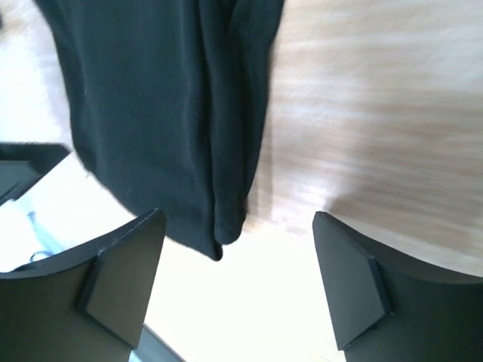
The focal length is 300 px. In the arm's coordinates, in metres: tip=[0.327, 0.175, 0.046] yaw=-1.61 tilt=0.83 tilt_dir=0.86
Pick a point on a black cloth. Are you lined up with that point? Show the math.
Black cloth: at (167, 75)
Going straight down, the gripper lands at: (277, 193)
Error right in the picture: about -0.060 m
Error up in the picture: about 0.065 m
Picture right, in the arm's axes = (cos(yaw), sin(yaw)) = (cos(-1.61), sin(-1.61)) = (-0.039, -0.999)
Picture up, in the arm's axes = (-sin(yaw), cos(yaw)) = (0.999, -0.039)
Move = error right * picture right + error up * picture up = -0.060 * (-0.039, -0.999) + 0.065 * (0.999, -0.039) = (0.067, 0.057) m
Goal = tip + move = (0.327, 0.175) + (0.067, 0.057) = (0.394, 0.232) m
Distance to move = sqrt(0.067^2 + 0.057^2) = 0.088 m
Lined up (within 0.02 m)? 0.088 >= 0.02, so no
